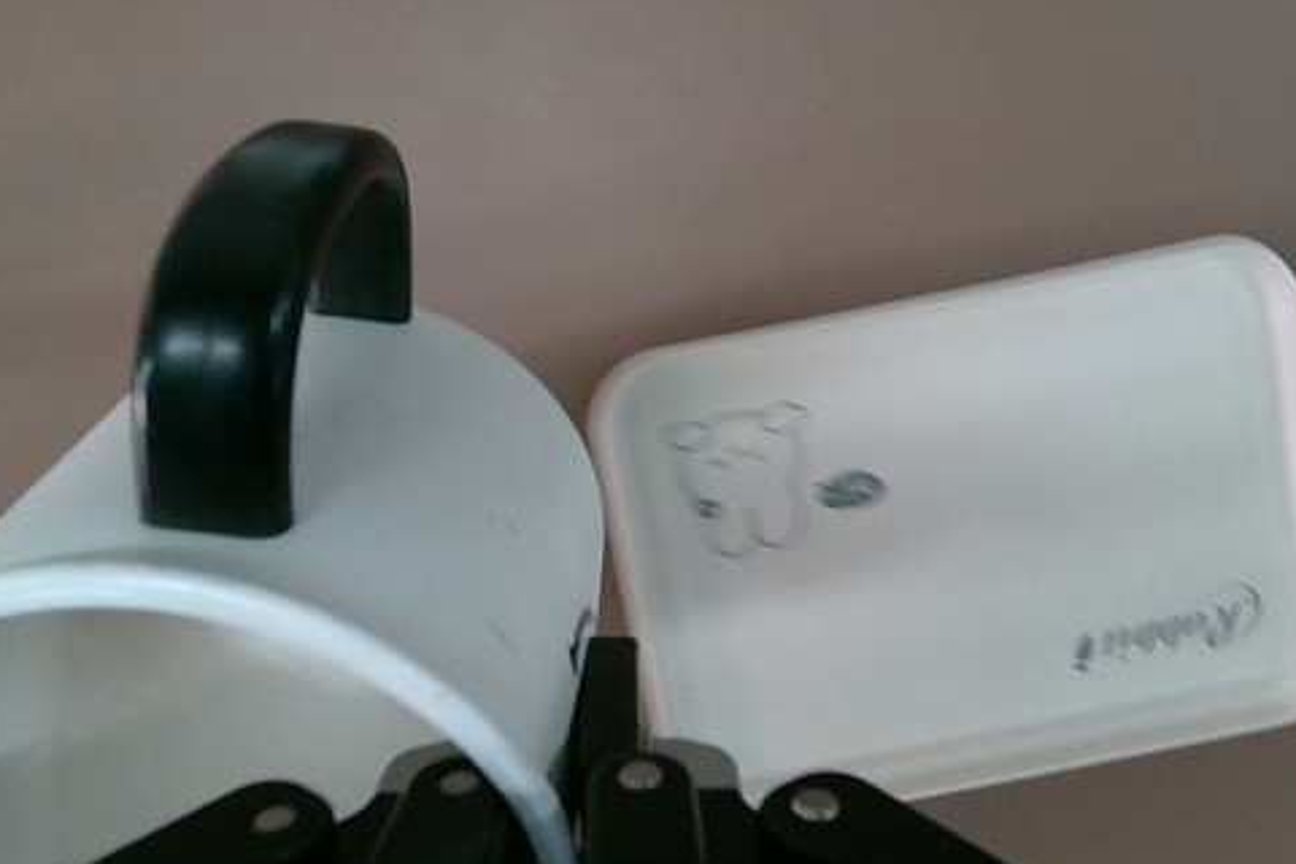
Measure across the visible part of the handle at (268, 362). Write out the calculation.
True span ≈ 4.6 cm
Edges: (244, 535), (303, 123)
Apparent span = √((303 − 244)² + (535 − 123)²) = 416 px
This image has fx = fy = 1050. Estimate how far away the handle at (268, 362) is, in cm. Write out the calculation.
Depth = focal length × true span ÷ apparent span = 1050 × 4.6 ÷ 416 = 11.6 cm
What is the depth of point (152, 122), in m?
0.434
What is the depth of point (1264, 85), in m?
0.438
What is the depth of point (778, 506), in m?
0.452
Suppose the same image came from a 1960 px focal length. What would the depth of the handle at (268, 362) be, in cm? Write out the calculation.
Depth = focal length × true span ÷ apparent span = 1960 × 4.6 ÷ 416 = 21.7 cm
